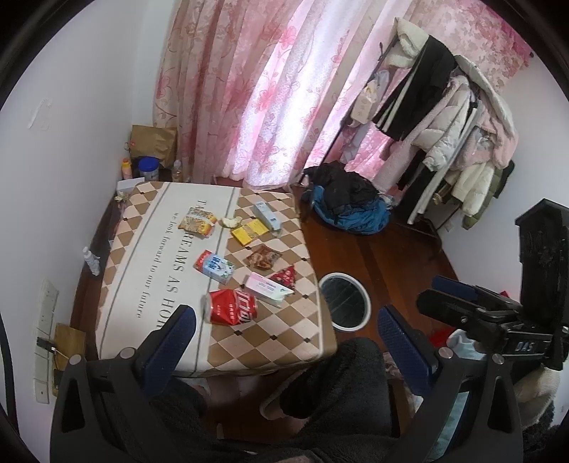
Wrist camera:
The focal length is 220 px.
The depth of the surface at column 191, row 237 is 554 millimeters.
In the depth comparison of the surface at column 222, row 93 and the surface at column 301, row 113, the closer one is the surface at column 222, row 93.
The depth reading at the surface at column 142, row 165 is 1007 millimeters.
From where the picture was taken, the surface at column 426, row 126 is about 896 millimeters away.
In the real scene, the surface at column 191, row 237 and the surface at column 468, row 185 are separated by 1617 millimeters, point to point.
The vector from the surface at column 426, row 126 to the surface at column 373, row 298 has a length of 1046 millimeters.
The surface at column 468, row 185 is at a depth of 1054 millimeters.
